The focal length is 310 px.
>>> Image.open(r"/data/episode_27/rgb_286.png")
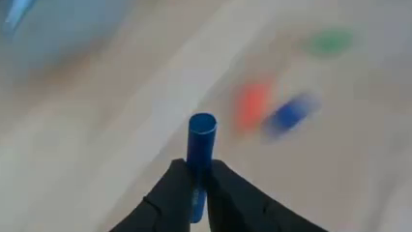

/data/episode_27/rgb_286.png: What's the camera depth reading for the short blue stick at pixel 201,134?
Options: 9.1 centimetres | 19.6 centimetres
9.1 centimetres
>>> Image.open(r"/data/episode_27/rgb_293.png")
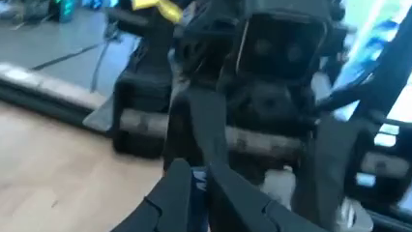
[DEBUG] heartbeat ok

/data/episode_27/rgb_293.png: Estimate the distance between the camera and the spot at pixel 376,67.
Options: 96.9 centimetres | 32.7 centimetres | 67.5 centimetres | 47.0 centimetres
47.0 centimetres
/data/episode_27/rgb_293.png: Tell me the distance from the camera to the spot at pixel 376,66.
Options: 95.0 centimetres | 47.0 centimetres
47.0 centimetres
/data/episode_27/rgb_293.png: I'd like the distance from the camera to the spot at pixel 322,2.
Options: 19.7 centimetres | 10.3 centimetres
19.7 centimetres
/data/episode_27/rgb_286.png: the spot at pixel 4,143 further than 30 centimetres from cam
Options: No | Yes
No
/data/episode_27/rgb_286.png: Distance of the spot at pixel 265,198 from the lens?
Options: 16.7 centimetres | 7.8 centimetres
7.8 centimetres
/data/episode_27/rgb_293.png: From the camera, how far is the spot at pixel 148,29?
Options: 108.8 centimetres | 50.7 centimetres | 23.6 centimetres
50.7 centimetres
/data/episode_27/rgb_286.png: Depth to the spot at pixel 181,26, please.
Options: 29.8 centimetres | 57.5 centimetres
29.8 centimetres
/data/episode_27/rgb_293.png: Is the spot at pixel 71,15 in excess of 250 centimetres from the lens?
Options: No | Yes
Yes
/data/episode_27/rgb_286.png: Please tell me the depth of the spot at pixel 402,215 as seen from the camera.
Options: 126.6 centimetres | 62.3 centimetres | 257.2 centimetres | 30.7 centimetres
30.7 centimetres
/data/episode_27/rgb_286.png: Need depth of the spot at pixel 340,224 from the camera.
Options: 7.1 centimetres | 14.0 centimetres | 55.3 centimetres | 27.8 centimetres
27.8 centimetres
